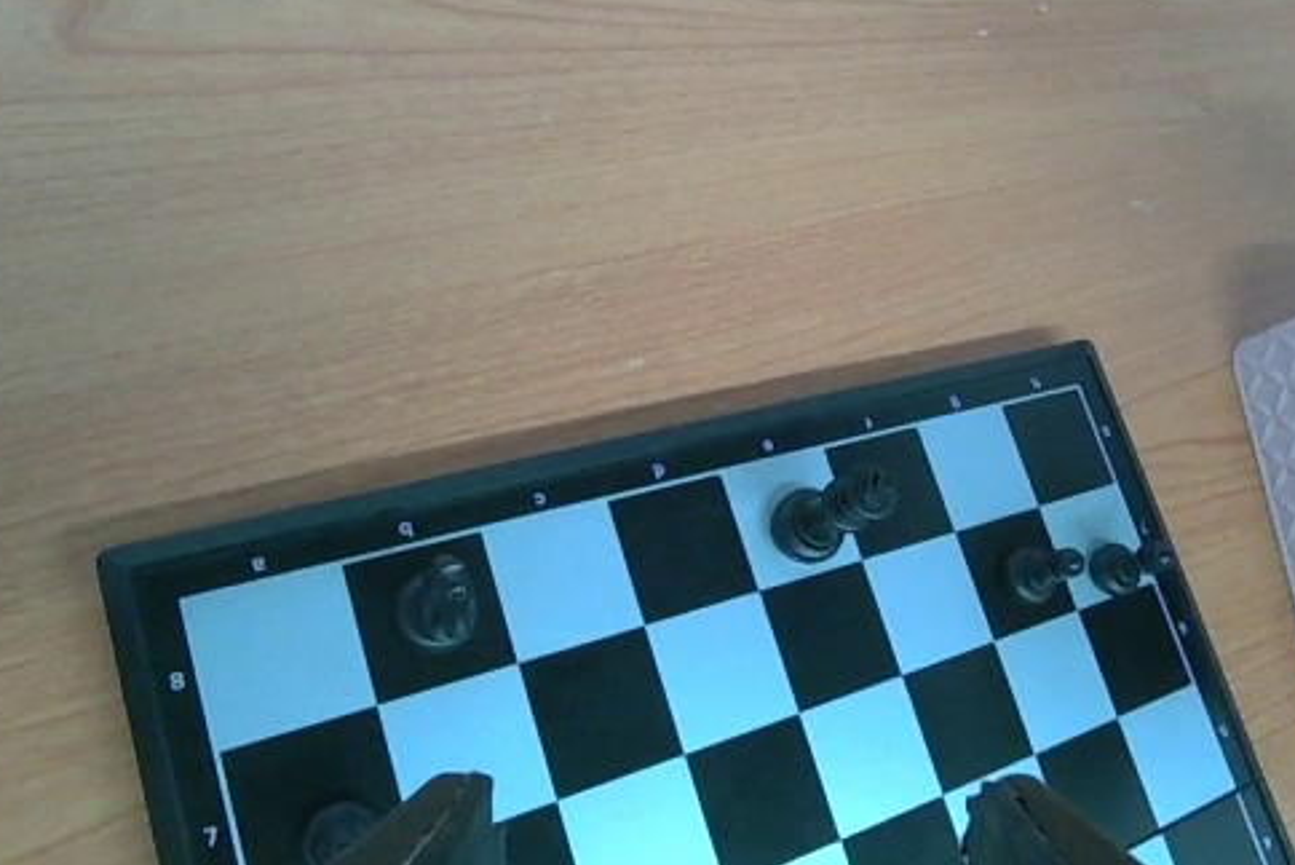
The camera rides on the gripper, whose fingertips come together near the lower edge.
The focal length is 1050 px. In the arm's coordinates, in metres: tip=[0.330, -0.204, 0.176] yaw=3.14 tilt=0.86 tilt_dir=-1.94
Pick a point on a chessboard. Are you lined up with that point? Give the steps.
Chessboard: at (734, 737)
Where the gripper would land if it went straight down: (459, 843)
Gap right in the image: about 0.060 m
Gap up in the image: about 0.025 m
Image right, in the arm's axes = (cos(yaw), sin(yaw)) = (cos(3.14), sin(3.14)) = (-1.000, 0.002)
Image up, in the arm's axes = (-sin(yaw), cos(yaw)) = (-0.002, -1.000)
Move = gap right * image right + gap up * image up = 0.060 * (-1.000, 0.002) + 0.025 * (-0.002, -1.000) = (-0.060, -0.025) m
New position = tip + move = (0.330, -0.204) + (-0.060, -0.025) = (0.270, -0.229) m
Distance to move = sqrt((-0.060)^2 + (-0.025)^2) = 0.065 m
Lined up (within 0.02 m)? 0.065 >= 0.02, so no
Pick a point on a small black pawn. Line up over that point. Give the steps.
Small black pawn: at (812, 518)
Where the gripper would land if it went straight down: (459, 843)
Gap right in the image: about 0.076 m
Gap up in the image: about 0.077 m
Image right, in the arm's axes = (cos(yaw), sin(yaw)) = (cos(3.14), sin(3.14)) = (-1.000, 0.002)
Image up, in the arm's axes = (-sin(yaw), cos(yaw)) = (-0.002, -1.000)
Move = gap right * image right + gap up * image up = 0.076 * (-1.000, 0.002) + 0.077 * (-0.002, -1.000) = (-0.076, -0.077) m
New position = tip + move = (0.330, -0.204) + (-0.076, -0.077) = (0.254, -0.281) m
Distance to move = sqrt((-0.076)^2 + (-0.077)^2) = 0.108 m
Lined up before the move (within 0.02 m)? 0.108 >= 0.02, so no
